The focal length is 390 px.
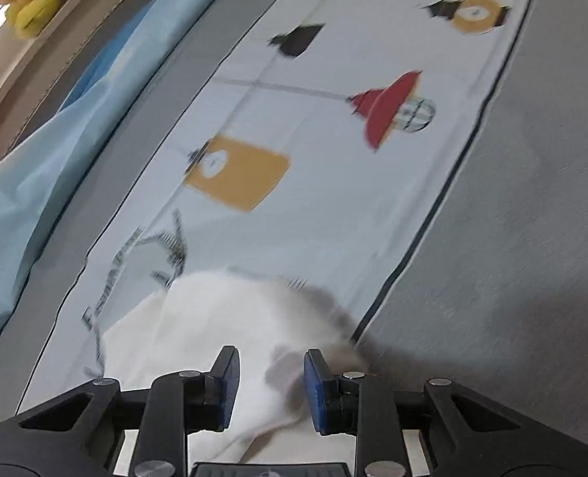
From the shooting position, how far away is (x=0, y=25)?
1.274 m

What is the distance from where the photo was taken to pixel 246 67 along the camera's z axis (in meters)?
0.408

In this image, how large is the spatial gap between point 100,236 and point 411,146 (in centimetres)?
35.3

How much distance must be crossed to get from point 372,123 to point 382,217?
82 millimetres

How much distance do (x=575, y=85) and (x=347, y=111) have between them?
18.3 centimetres

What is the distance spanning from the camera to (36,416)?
64mm

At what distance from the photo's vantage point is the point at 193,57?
0.493 meters

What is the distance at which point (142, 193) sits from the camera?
408mm

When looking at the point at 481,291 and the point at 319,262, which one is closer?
the point at 481,291

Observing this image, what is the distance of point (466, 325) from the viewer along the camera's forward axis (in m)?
0.194

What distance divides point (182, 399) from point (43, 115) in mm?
1025

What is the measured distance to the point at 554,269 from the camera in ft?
0.587

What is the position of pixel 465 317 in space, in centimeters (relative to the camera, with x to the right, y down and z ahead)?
(9.3, 4.1, 19.5)

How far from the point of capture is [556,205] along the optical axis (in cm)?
19.1

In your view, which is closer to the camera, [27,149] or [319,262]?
[319,262]

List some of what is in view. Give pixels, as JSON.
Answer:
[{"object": "white garment", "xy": [223, 313]}]

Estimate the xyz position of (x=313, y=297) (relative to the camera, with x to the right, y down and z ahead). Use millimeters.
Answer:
(12, 38, 249)
